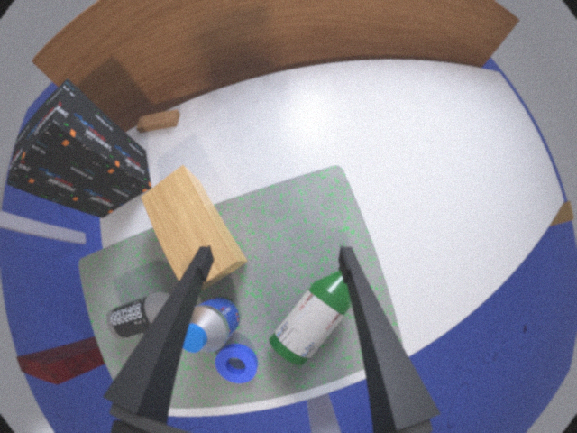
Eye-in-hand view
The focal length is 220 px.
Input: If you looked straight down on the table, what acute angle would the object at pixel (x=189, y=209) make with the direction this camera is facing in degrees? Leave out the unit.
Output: 34
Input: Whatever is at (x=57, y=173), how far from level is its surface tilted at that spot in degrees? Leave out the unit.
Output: 90
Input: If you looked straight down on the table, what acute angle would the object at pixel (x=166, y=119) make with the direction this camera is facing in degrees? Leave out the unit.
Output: 89
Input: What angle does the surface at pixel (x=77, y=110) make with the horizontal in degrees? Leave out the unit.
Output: 90
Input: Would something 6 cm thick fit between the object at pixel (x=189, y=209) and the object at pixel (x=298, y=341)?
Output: Yes
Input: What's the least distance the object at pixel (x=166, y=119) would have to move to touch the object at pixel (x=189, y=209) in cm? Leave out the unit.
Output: 14
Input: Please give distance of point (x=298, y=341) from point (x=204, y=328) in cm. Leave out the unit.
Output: 12
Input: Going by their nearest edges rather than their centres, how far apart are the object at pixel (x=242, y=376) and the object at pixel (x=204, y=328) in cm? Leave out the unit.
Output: 2
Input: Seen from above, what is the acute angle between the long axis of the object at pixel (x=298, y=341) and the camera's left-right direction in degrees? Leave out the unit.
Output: 53
